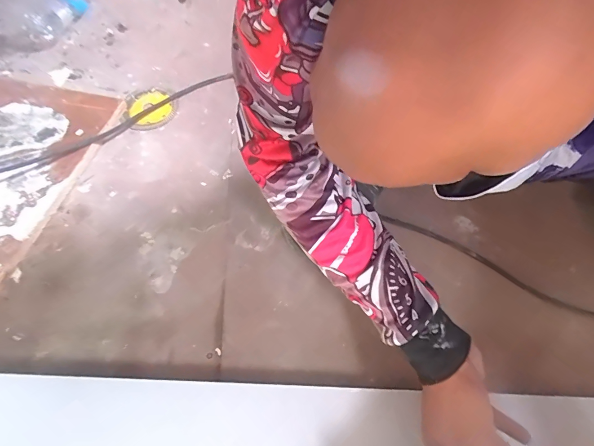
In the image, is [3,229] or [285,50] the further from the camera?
[3,229]

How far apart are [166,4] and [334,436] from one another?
2.931 feet

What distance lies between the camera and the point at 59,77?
0.671 meters

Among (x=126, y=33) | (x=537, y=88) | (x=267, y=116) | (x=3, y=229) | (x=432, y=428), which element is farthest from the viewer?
(x=126, y=33)

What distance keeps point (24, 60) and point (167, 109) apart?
37.1 cm

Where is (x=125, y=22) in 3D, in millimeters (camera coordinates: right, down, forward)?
(-399, -467, 831)

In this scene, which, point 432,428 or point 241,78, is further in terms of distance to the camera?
point 432,428

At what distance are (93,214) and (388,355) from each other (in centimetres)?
45.2

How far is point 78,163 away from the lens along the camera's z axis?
1.835 ft

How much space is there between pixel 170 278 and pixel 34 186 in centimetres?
26.5

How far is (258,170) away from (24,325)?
0.379 meters

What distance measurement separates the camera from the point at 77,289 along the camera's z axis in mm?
483

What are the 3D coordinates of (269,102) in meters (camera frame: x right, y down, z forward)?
(-0.021, -0.091, 0.270)

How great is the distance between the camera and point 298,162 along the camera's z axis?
0.309 metres

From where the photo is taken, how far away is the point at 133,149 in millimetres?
592

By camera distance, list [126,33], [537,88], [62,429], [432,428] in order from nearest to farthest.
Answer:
1. [537,88]
2. [432,428]
3. [62,429]
4. [126,33]

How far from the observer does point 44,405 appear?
1.342 ft

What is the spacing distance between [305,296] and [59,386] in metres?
0.298

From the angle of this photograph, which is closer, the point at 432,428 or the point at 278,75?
the point at 278,75

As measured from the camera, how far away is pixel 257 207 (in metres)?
0.535

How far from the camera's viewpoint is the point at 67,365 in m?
0.416

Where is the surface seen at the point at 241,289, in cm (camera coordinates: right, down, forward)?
(-7.4, 8.8, 47.4)

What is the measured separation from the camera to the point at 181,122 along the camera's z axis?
625 millimetres
